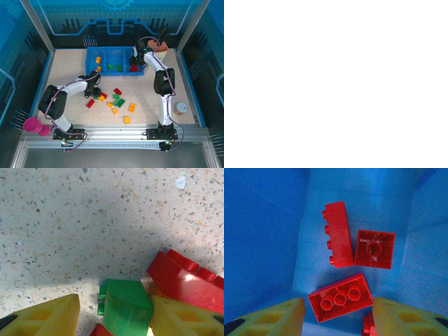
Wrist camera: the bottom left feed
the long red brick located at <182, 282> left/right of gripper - Right
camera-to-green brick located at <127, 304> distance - 84 millimeters
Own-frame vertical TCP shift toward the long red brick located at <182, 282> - Up
